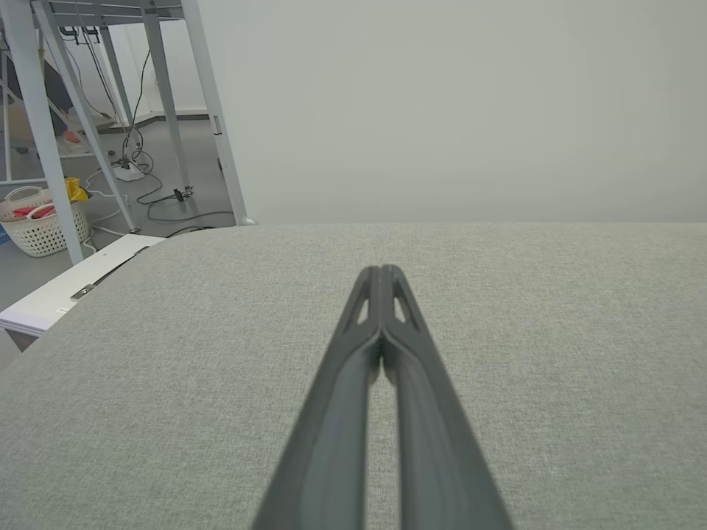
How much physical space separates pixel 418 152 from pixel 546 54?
0.794 feet

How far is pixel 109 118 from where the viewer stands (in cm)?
222.1

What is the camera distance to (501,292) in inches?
12.74

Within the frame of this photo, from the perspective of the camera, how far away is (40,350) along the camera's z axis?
33.2 centimetres

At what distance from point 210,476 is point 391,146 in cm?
56.4

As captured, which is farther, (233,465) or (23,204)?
(23,204)

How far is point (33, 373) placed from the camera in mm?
304

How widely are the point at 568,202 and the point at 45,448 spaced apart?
761mm

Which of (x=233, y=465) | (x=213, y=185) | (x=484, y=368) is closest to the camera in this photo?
(x=233, y=465)

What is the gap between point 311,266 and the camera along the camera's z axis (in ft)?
1.269

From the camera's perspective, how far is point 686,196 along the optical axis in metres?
0.598

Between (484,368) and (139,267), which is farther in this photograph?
(139,267)

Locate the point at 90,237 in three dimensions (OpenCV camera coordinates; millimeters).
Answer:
(-956, -101, 1312)

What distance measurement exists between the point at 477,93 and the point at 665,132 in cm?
31.6

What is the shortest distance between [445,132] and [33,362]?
0.617 m

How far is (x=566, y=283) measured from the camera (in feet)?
1.071

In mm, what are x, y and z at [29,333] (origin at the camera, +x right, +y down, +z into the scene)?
(-604, 127, 670)

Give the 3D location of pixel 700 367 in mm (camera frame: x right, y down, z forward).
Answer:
(247, 74, 240)

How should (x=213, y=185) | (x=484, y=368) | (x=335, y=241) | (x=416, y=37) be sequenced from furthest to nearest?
1. (x=213, y=185)
2. (x=416, y=37)
3. (x=335, y=241)
4. (x=484, y=368)

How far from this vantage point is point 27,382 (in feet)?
0.970

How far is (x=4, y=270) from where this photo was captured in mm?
1209

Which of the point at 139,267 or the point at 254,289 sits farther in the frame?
the point at 139,267

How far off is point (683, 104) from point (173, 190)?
5.492 ft
